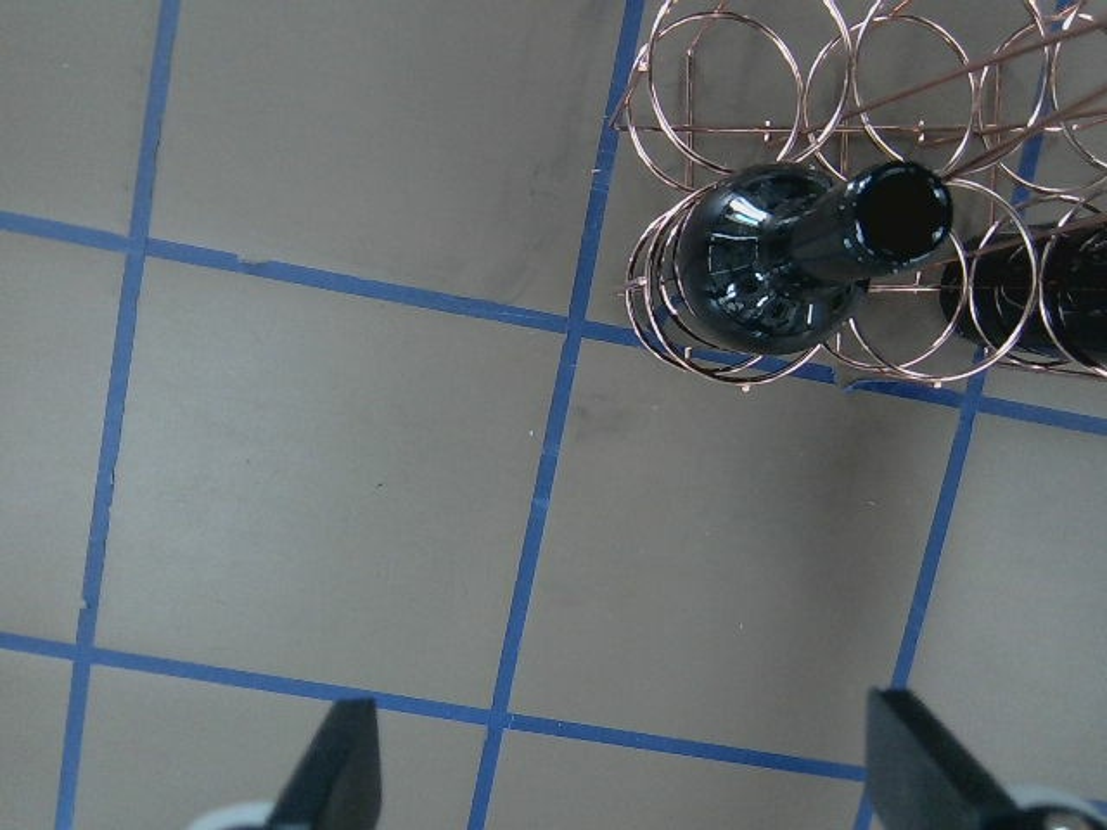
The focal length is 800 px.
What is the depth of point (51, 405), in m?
0.444
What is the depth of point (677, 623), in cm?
47.7
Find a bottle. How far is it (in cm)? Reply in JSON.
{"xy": [782, 246], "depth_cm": 26.0}
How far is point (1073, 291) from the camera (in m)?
0.334
